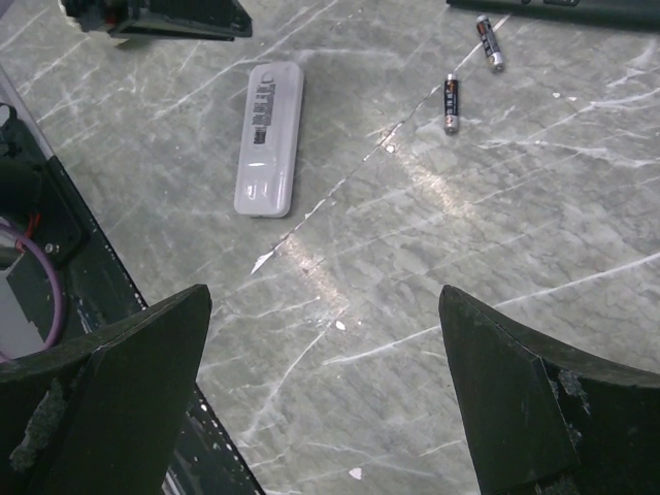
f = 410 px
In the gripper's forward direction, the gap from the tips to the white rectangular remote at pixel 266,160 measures 18.2 cm.
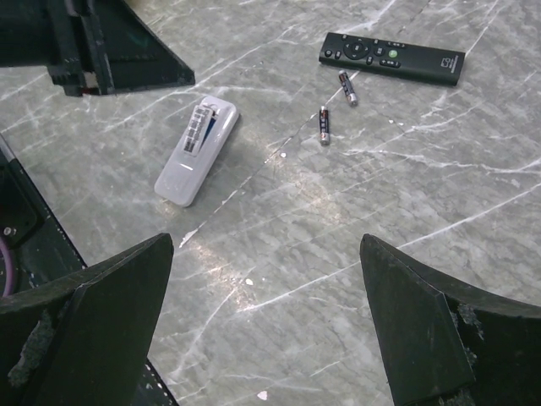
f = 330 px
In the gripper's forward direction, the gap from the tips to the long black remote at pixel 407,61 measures 26.3 cm.
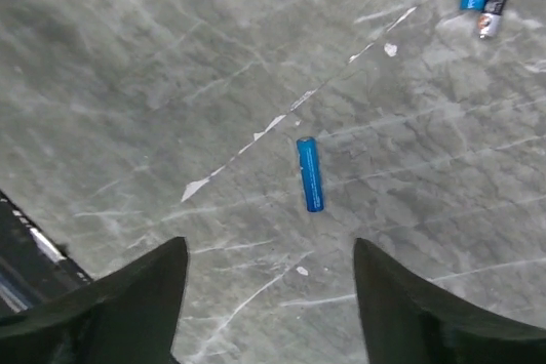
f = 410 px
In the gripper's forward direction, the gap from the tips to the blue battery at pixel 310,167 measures 7.6 cm.
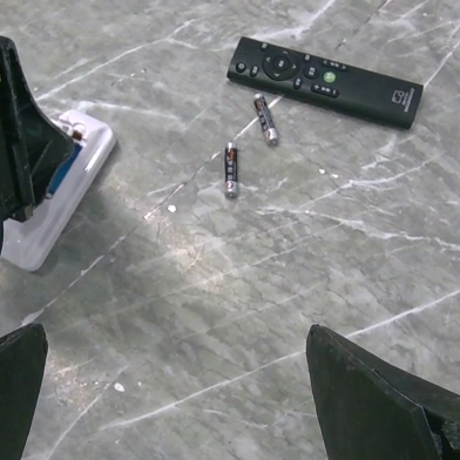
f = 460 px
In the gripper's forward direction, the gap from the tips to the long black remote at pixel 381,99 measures 25.6 cm.
